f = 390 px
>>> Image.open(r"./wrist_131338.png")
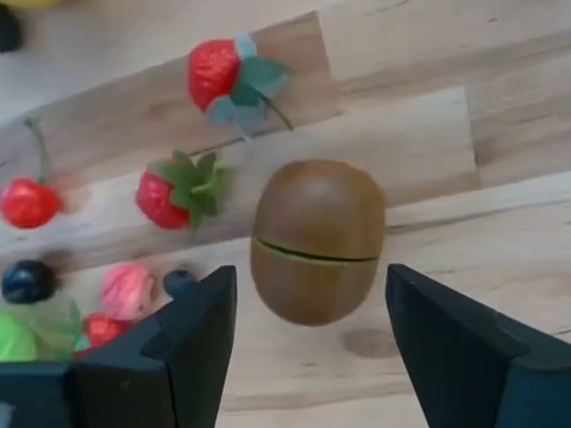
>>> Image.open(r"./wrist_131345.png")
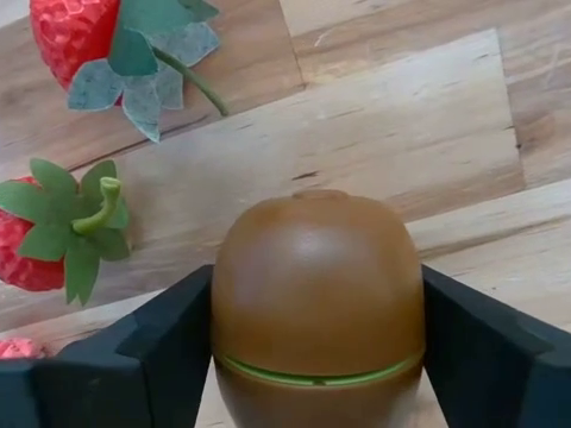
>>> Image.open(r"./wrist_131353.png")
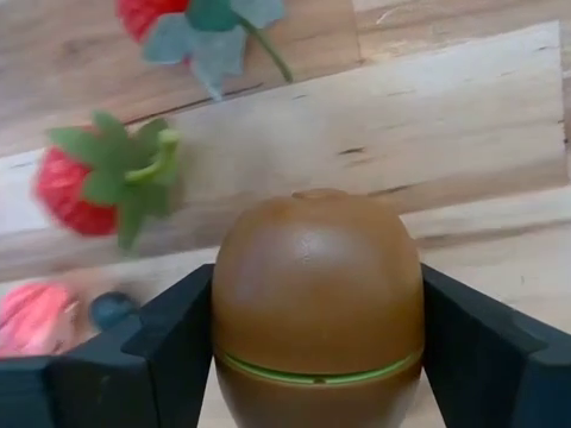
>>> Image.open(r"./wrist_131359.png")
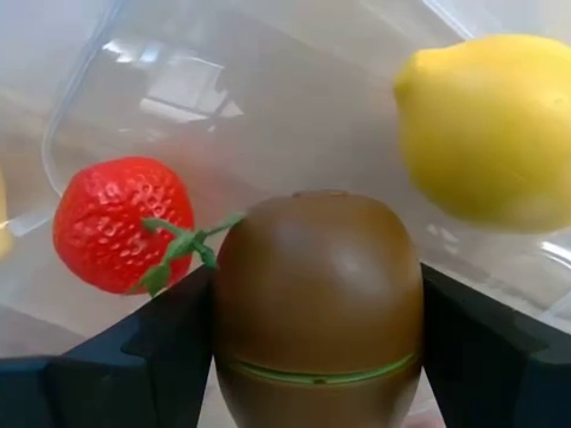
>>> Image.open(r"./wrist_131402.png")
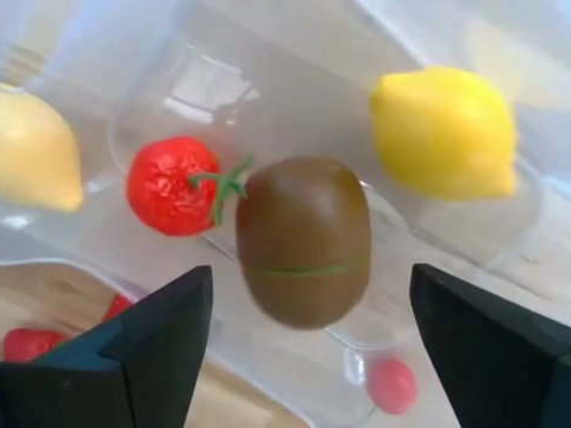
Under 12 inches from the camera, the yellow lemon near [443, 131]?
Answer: yes
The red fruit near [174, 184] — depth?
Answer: 5.5 inches, roughly.
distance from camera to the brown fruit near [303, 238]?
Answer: Its depth is about 4.9 inches.
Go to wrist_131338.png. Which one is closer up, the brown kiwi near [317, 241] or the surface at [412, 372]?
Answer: The closer one is the surface at [412, 372].
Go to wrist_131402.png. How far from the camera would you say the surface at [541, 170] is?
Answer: It's 6.8 inches away.
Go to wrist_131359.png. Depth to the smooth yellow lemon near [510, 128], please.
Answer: The smooth yellow lemon near [510, 128] sits about 3.1 inches away.
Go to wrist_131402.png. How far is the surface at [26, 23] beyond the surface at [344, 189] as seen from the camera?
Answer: My estimate is 0.9 inches.
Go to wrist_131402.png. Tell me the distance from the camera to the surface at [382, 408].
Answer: It's about 8.7 inches away.
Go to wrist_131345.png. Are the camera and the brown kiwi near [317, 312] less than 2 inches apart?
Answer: no
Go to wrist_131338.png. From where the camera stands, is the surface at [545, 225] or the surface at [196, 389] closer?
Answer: The surface at [196, 389] sits closer.
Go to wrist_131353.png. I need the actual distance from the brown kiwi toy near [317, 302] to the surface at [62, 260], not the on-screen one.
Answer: Looks like 4.1 inches.
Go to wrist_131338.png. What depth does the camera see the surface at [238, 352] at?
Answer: Roughly 8.1 inches.
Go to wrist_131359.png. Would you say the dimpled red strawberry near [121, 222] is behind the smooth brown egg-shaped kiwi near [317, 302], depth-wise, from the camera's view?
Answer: yes
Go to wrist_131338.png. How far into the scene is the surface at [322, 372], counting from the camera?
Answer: Maybe 7.9 inches.
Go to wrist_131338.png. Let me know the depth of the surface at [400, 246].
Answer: That's 7.0 inches.
